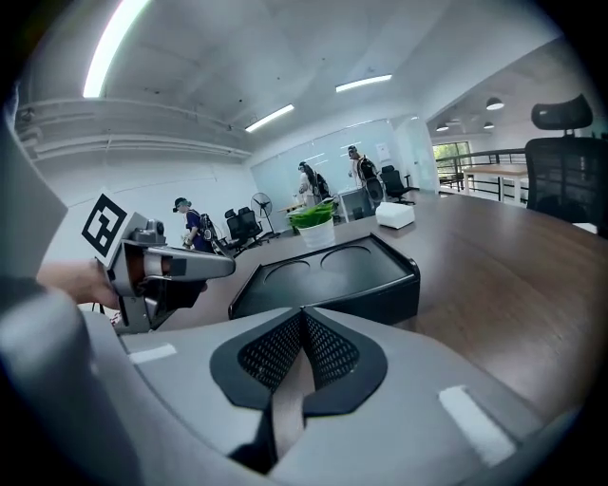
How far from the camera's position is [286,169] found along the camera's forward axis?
388.0cm

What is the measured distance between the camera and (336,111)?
2.988 meters

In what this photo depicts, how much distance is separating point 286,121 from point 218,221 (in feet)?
10.829

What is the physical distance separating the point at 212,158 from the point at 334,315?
452.0cm

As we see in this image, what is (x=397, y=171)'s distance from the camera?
3.004m

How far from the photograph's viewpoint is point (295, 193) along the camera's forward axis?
158.61 inches

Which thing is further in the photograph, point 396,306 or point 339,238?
point 339,238

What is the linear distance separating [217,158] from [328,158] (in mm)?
3059

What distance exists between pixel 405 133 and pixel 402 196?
188.2 cm

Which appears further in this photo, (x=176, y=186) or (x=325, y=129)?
(x=325, y=129)

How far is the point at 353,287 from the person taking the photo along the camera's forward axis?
0.158 meters

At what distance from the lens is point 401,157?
307.5 centimetres

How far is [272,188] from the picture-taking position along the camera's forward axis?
13.646ft

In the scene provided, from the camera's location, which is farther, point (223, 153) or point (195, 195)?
point (223, 153)

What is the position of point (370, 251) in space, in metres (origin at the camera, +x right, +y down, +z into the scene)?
(0.104, 0.019, 0.217)

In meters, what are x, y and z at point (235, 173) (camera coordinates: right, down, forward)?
(-2.098, -1.976, 3.840)

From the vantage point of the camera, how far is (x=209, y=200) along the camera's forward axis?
9.836 ft

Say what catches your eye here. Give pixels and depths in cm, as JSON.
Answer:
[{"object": "box", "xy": [332, 273], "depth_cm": 19.9}]
